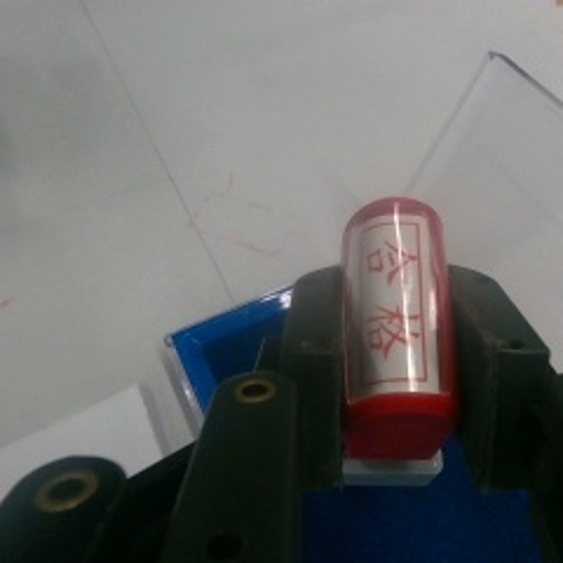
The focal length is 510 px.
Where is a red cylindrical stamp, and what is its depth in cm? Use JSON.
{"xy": [395, 327], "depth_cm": 8.9}
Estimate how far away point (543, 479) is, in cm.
7.2
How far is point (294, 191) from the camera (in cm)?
23.9
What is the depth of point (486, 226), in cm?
23.1
